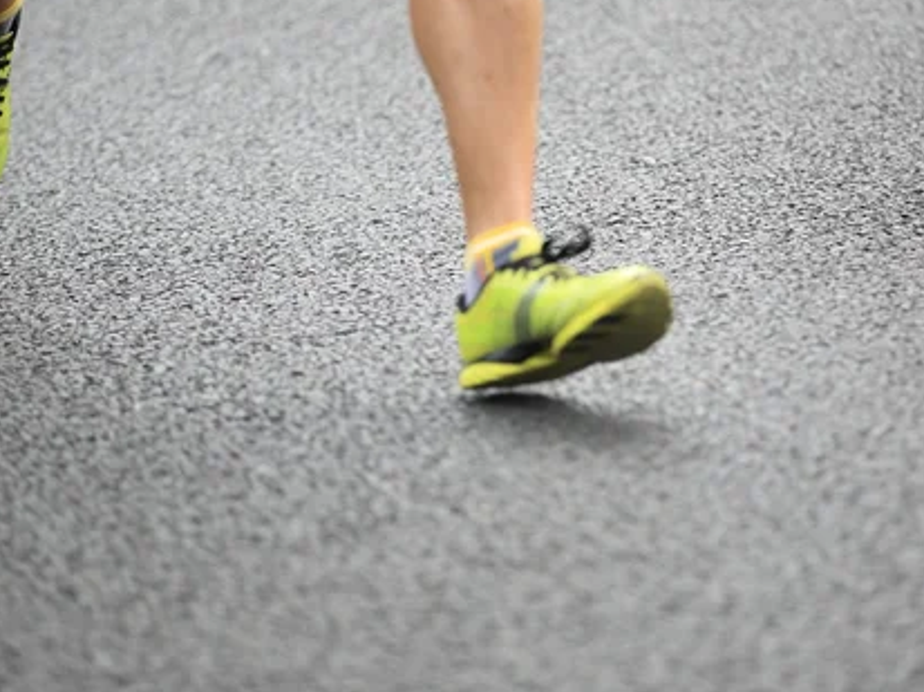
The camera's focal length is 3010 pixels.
sensor-to-shoe sole @ (x=589, y=339) distance (m): 3.0
distance camera to the yellow running shoe @ (x=555, y=316) (m): 3.0
